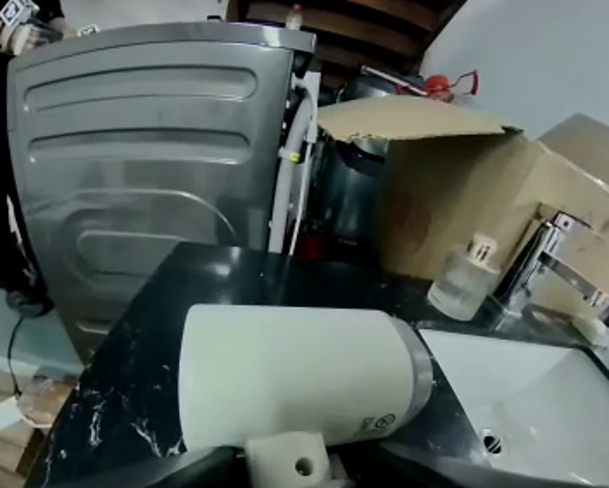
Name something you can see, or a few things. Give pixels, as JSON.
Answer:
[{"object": "hair dryer", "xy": [297, 378]}]

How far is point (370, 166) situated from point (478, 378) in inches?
44.09

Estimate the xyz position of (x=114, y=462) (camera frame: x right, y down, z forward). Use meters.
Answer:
(-0.099, 0.104, 0.082)

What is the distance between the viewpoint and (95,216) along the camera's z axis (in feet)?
1.35

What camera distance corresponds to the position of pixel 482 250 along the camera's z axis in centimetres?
27.6

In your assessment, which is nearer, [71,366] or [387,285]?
[387,285]

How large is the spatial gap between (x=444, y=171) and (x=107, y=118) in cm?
57.5

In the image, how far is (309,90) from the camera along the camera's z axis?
0.42m

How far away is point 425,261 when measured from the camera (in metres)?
0.50

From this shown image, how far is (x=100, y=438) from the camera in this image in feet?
0.30

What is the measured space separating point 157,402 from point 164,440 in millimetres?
27

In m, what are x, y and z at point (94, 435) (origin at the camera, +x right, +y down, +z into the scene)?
(-0.118, 0.096, 0.092)

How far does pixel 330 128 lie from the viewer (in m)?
0.36

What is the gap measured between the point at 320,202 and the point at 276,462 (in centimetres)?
138.3

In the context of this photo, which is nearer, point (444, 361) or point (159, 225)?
point (444, 361)

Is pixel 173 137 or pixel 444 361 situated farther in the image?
pixel 173 137

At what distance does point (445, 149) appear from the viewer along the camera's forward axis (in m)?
0.47

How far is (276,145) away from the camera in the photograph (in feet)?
1.35
